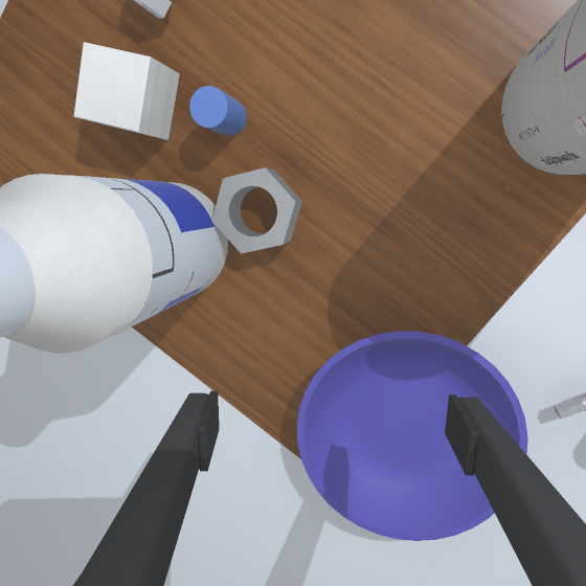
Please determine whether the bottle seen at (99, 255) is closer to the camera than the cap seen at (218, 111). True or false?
True
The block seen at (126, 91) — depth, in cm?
19.8 cm
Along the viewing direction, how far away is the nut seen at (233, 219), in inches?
8.5 in
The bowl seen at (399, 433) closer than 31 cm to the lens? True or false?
True
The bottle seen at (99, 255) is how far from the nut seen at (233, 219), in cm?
8.6 cm
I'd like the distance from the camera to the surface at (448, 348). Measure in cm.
20.3 cm
